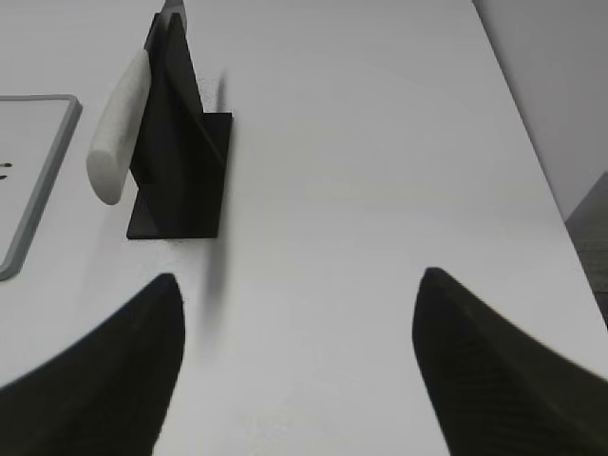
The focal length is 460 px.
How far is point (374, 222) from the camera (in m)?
0.428
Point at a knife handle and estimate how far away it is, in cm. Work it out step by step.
Pixel: (115, 138)
Endpoints: (100, 119), (138, 130)
Size in the image = √((138 − 100)² + (130 − 119)²) = 40 px
Actual size ≈ 2.5 cm
Depth = focal length × actual size ÷ size in the image = 460 × 2.5 ÷ 40 = 28.8 cm
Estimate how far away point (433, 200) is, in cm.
44.2
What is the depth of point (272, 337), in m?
0.367
